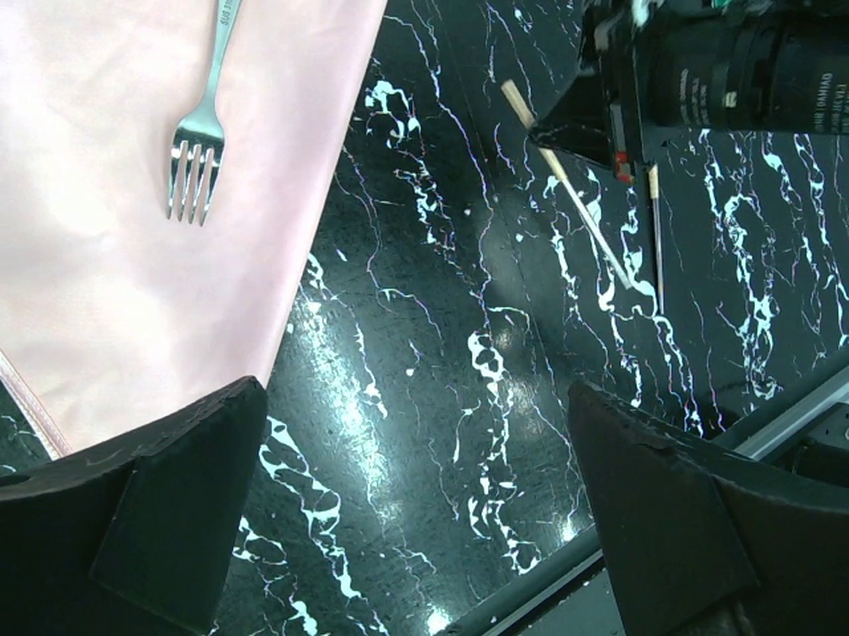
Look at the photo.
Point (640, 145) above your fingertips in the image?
Yes.

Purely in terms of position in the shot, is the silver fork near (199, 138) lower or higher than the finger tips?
In the shot, the silver fork near (199, 138) appears higher than the finger tips.

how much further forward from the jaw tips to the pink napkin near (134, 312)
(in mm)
Around 115 mm to go.

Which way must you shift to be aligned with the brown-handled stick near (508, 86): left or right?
Looks like right.

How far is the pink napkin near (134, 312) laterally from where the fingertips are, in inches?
Something like 6.6 in left.

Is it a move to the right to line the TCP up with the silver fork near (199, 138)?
No

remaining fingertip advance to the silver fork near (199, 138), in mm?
I'd say 194 mm.

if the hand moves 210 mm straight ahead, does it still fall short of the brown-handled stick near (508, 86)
Yes

